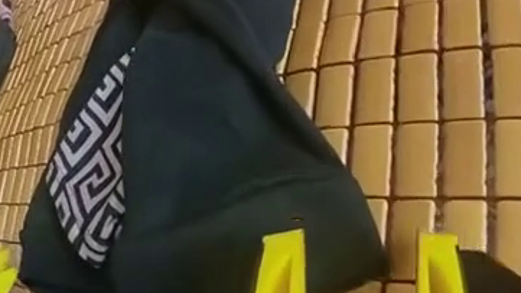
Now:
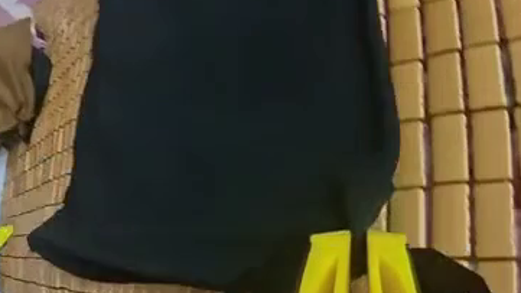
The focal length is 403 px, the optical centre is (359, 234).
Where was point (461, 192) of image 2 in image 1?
out of view
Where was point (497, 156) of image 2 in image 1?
out of view
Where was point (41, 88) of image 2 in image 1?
out of view
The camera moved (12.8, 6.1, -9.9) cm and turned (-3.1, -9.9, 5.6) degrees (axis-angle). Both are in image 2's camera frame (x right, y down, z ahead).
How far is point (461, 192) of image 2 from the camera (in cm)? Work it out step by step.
Match in image 1: out of view, so can't triangulate
Depth by eye ≈ 19.5 cm
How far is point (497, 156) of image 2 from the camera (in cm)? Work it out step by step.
Match in image 1: out of view, so can't triangulate
Depth by eye ≈ 18.7 cm
